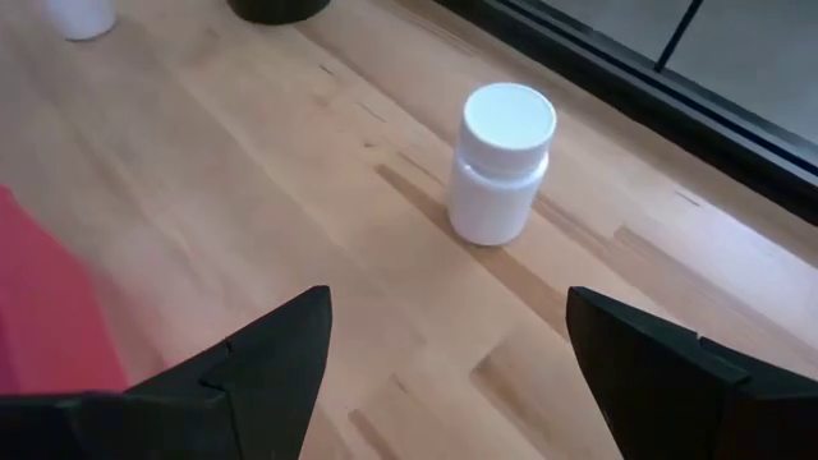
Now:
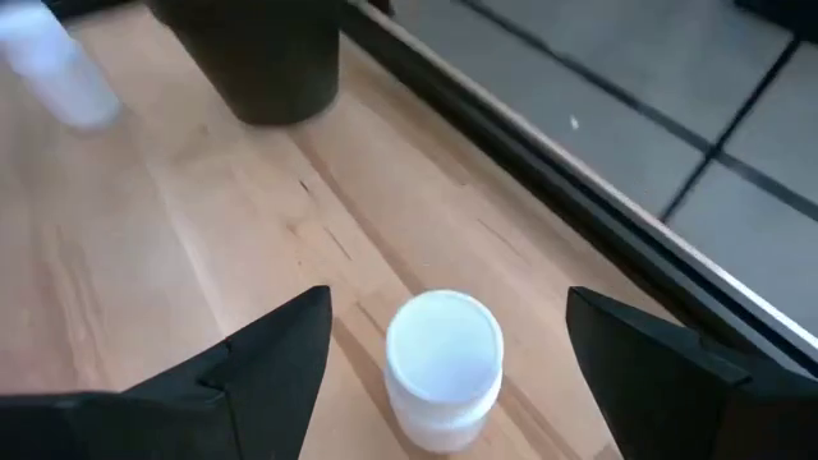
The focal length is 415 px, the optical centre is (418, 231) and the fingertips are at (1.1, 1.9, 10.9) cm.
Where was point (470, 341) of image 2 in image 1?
[533, 115]
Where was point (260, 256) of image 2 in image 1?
[300, 128]
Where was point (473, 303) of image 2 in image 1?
[533, 92]
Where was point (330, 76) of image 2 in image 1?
out of view
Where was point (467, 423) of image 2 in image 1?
[524, 185]
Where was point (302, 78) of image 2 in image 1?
out of view
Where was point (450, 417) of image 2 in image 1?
[508, 178]
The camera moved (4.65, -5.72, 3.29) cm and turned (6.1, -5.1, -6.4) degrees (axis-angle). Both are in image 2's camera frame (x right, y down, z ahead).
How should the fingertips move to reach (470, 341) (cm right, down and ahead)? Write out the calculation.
Match in image 1: (533, 115)
Lens distortion: small
With the camera's turn undone = (533, 115) rotated by (-6.1, 5.1, 6.4) degrees = (581, 174)
Disparity in y = 174 − 341 = -167 px
Pixels from centre = 174 − 231 = -57 px
Depth = (focal length × move down − pixels from centre × move ahead) / disparity = (415 × (-5.72) − (-57) × 3.29) / (-167) = (-2373.8 − (-187.53)) / (-167) = -2186.27 / (-167) = 13.1 cm
Right of the camera = (x − centre x) × depth / focal length = (470 − 418) × 13.1 / 415 = 1.6 cm
Down from the camera = (y − centre y) × depth / focal length = (341 − 231) × 13.1 / 415 = 3.5 cm
Offset = (right, down, depth) − fingertips = (1.6, 3.5, 13.1) − (1.1, 1.9, 10.9) = (0.5, 1.6, 2.2) cm
Between the fingers? no
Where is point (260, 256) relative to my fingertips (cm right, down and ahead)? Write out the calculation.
Match in image 1: (300, 128)
Lens distortion: small
With the camera's turn undone = (300, 128) rotated by (-6.1, 5.1, 6.4) degrees = (350, 165)
Disparity in y = 165 − 256 = -91 px
Pixels from centre = 165 − 231 = -66 px
Depth = (focal length × move down − pixels from centre × move ahead) / disparity = (415 × (-5.72) − (-66) × 3.29) / (-91) = (-2373.8 − (-217.14)) / (-91) = -2156.66 / (-91) = 23.7 cm
Right of the camera = (x − centre x) × depth / focal length = (260 − 418) × 23.7 / 415 = -9.0 cm
Down from the camera = (y − centre y) × depth / focal length = (256 − 231) × 23.7 / 415 = 1.4 cm
Offset = (right, down, depth) − fingertips = (-9.0, 1.4, 23.7) − (1.1, 1.9, 10.9) = (-10.1, -0.5, 12.8) cm
Between the fingers? no
